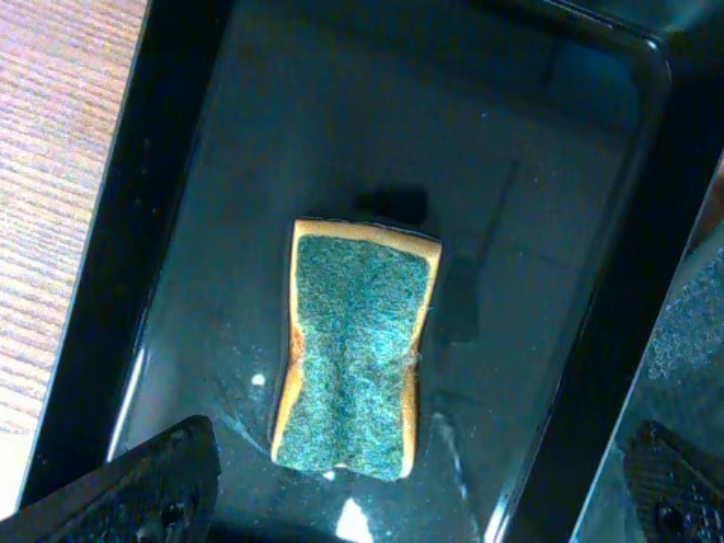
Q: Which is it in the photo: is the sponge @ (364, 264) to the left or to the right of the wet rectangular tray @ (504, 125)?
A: left
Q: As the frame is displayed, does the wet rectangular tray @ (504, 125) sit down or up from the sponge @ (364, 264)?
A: up
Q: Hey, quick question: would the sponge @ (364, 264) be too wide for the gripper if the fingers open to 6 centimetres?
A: no
